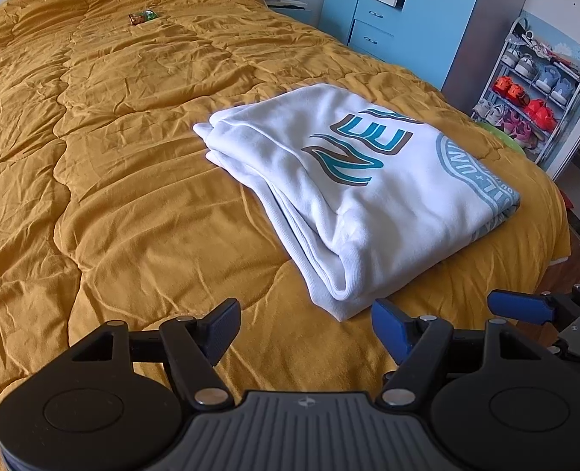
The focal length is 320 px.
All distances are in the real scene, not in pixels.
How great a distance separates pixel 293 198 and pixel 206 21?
32.63 inches

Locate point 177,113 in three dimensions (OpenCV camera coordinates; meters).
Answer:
(-0.155, -0.165, 0.394)

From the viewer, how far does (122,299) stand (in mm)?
196

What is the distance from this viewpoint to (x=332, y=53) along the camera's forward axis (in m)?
0.673

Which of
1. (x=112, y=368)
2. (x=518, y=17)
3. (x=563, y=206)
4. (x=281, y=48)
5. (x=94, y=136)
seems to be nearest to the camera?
(x=112, y=368)

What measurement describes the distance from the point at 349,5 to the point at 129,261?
2.152 m

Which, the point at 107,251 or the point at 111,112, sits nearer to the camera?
the point at 107,251

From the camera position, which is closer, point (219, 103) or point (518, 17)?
point (219, 103)

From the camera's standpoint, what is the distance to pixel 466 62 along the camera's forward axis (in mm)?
1270

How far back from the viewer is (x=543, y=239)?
29.5cm

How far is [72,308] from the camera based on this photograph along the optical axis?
188mm

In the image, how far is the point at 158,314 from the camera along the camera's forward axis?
193 mm

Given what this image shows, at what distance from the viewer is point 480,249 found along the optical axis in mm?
248

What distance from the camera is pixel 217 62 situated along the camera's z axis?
529mm

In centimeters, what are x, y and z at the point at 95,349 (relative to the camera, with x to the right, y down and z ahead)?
(-5.8, 3.4, 7.8)

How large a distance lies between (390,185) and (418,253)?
8.1cm

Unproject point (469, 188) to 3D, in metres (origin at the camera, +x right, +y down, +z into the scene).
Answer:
(0.155, -0.040, 0.244)

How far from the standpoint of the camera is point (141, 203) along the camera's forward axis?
10.01 inches

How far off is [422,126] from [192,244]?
28.4cm

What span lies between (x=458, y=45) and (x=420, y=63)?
10.27 inches

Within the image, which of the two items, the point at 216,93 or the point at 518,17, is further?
the point at 518,17

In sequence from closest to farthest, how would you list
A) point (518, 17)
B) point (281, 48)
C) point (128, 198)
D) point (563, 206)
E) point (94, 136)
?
point (128, 198) → point (94, 136) → point (563, 206) → point (281, 48) → point (518, 17)

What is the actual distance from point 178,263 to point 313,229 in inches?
3.95
